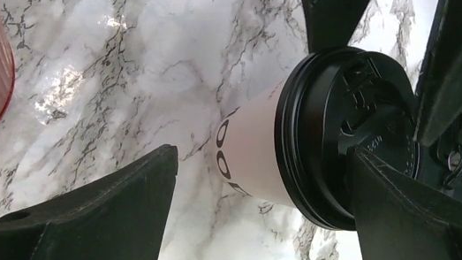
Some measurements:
**Question:** Nearest to the fingers out of the black lid and the red cup?
**Answer:** the black lid

